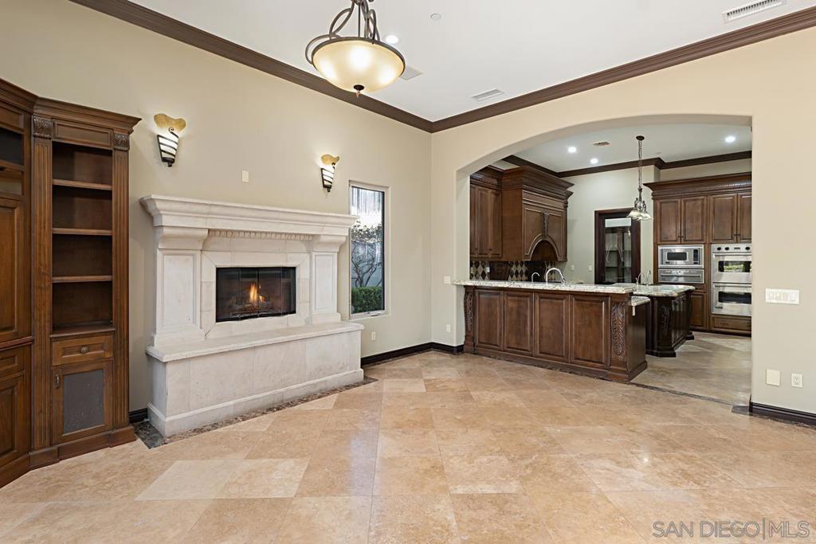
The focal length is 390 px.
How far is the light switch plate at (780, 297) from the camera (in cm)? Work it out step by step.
Endpoints: (764, 295), (799, 297)
Real size ≈ 30.6 cm
Apparent size = sqrt((799 - 764)^2 + (297 - 295)^2) = 35 px
Distance from the camera = focal length * real size / apparent size = 390 * 30.6 / 35 = 341.0 cm
